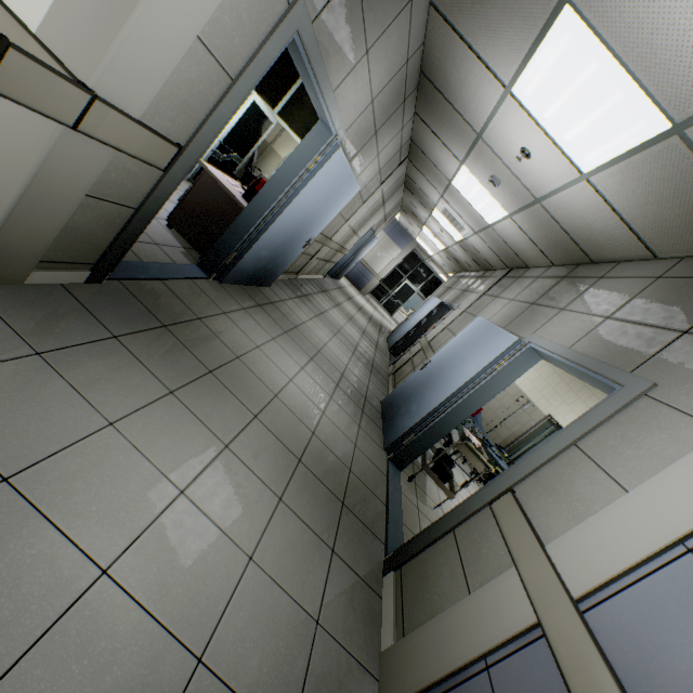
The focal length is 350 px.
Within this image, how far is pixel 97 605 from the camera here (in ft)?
4.02

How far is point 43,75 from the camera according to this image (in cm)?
125

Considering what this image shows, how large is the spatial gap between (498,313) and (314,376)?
305cm

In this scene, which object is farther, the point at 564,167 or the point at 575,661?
the point at 564,167

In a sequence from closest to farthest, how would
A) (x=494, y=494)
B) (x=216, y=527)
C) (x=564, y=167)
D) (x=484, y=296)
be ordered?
(x=216, y=527)
(x=494, y=494)
(x=564, y=167)
(x=484, y=296)

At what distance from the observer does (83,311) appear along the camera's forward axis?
2.18 meters

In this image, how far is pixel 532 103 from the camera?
2857mm

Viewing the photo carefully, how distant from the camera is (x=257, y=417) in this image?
2771 millimetres

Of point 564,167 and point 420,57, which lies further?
point 420,57

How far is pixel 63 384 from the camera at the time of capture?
5.65 ft

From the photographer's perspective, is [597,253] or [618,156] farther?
[597,253]

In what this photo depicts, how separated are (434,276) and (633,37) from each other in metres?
17.2

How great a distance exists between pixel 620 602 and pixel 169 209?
558 cm

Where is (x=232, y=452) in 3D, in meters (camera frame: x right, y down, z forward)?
(-0.75, 0.69, 2.28)

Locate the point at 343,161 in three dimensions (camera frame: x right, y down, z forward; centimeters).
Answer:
(-3, -211, 396)

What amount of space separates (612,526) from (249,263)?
4.03 meters

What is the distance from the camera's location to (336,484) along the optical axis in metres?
2.94

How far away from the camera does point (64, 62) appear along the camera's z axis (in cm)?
142

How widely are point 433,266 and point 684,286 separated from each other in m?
14.9

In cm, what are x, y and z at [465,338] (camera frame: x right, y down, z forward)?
(169, -12, 493)

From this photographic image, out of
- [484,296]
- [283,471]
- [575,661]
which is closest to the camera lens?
[575,661]

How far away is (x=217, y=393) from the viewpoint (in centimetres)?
260

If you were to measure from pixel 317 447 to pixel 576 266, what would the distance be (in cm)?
394
